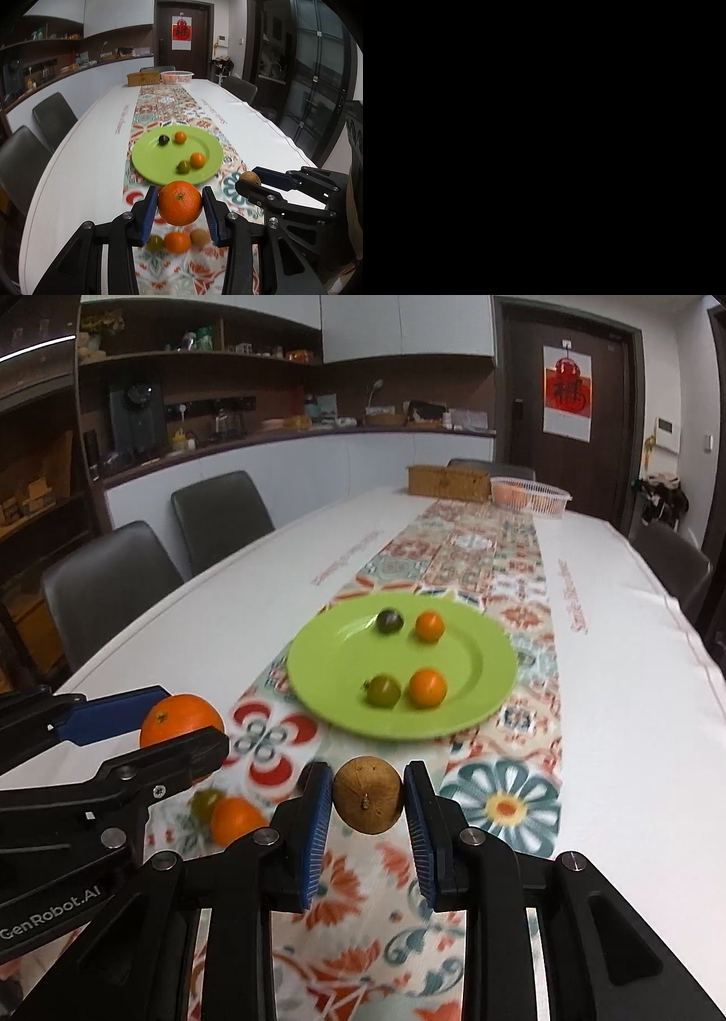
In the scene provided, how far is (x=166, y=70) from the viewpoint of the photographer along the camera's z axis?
117.2 cm

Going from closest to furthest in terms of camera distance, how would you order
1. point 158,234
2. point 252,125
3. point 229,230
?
point 229,230
point 158,234
point 252,125

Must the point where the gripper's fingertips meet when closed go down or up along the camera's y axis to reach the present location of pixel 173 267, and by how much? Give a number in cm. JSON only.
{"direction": "down", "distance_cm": 13.2}

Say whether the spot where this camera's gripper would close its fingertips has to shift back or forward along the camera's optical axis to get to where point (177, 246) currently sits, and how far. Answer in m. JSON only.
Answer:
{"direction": "forward", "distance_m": 0.028}

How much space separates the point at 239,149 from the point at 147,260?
346mm

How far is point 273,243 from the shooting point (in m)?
0.049

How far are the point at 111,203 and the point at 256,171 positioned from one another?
0.835ft

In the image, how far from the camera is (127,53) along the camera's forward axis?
155.5cm

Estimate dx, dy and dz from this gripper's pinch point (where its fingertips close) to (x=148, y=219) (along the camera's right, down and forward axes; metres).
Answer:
(-0.020, 0.008, -0.048)

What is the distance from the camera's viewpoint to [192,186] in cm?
11.7

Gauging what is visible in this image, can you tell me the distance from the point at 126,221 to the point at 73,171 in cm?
33.4

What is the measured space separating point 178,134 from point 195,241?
0.260 m

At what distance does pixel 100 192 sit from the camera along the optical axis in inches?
9.95

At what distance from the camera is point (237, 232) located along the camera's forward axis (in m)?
0.062

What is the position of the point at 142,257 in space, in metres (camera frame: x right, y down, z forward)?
(-0.057, 0.159, 0.165)

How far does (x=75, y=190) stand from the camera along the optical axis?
0.249 metres

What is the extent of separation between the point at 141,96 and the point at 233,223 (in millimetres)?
781

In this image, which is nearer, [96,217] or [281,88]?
[96,217]

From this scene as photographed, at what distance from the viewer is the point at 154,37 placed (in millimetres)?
1547

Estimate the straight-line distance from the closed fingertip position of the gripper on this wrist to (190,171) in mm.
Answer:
164

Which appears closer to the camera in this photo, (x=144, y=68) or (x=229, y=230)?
(x=229, y=230)

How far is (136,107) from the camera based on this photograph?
0.596 metres

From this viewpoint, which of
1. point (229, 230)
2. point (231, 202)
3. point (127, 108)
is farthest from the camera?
point (127, 108)

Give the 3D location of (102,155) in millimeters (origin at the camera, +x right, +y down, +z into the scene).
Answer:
(-211, 5, 340)

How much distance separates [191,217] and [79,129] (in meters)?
0.568

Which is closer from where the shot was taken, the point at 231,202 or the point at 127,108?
the point at 231,202

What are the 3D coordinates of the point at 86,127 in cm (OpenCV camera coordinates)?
(-37.9, -10.6, 46.5)
